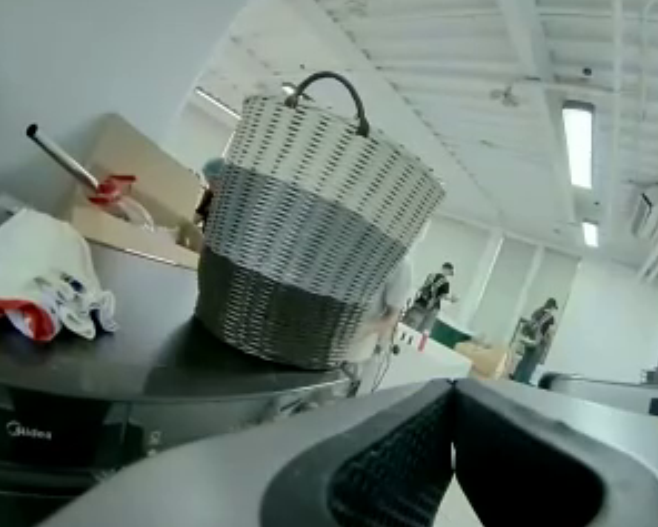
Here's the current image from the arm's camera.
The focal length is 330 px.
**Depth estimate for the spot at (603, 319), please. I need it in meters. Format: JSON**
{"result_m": 3.557}

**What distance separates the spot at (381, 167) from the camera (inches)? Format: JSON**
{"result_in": 20.1}

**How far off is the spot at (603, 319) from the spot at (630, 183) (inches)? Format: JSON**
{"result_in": 91.7}

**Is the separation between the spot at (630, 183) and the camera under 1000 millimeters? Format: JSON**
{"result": false}

